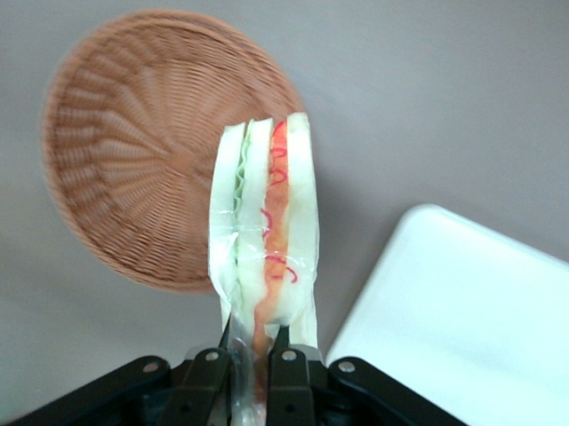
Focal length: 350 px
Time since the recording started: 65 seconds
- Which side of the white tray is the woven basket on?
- To its left
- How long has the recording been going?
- 65 seconds
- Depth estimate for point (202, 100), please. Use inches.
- 15.0 in
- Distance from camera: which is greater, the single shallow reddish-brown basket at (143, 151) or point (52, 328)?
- Point (52, 328)
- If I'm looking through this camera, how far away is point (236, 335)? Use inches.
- 5.2 in
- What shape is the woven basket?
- The woven basket is round.
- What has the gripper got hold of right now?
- It is holding a sandwich in clear plastic wrapping.
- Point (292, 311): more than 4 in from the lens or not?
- Yes
